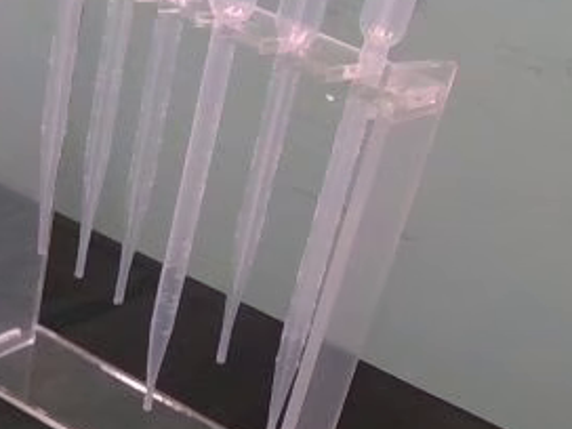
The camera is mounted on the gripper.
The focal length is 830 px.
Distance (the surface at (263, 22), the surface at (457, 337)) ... 19.2 inches.
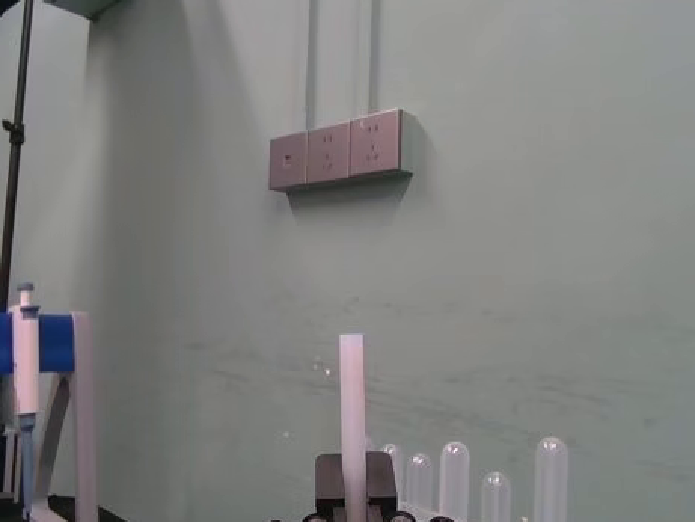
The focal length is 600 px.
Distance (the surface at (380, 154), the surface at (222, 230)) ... 16.0 inches.
